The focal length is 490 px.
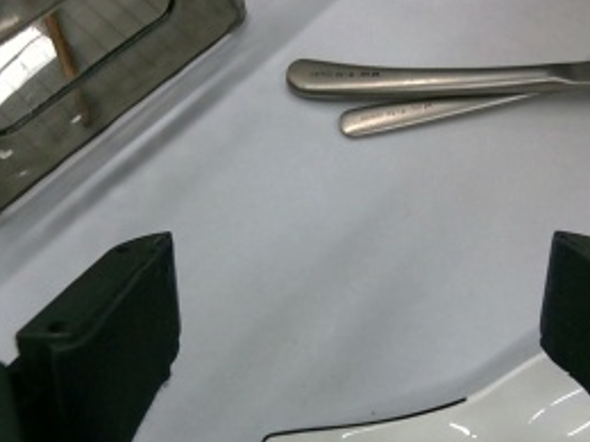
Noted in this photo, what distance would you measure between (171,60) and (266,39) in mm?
44

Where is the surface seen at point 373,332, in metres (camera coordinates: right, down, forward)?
(0.028, 0.039, 0.173)

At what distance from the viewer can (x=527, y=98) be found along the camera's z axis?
200 millimetres

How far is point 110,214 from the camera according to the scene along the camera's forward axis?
0.20 metres

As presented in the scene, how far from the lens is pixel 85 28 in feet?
0.76

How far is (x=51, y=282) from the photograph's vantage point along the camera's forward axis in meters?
0.19

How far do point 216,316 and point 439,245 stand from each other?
86 mm

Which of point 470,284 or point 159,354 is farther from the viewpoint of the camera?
point 470,284

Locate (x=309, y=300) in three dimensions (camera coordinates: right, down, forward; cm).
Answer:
(0.6, 2.9, 17.9)

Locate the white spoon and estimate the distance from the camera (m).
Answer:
[454,438], 0.151 m

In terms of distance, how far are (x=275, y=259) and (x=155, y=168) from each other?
2.50 inches

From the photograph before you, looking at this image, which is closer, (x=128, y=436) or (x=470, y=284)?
(x=128, y=436)

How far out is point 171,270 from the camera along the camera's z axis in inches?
3.77

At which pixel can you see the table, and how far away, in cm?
(386,225), 18.6 cm

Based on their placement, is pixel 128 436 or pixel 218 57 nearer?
pixel 128 436

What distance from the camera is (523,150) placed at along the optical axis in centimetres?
19.2

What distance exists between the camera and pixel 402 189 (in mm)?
191

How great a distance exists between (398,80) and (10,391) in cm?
17.8

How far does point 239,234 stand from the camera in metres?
0.19
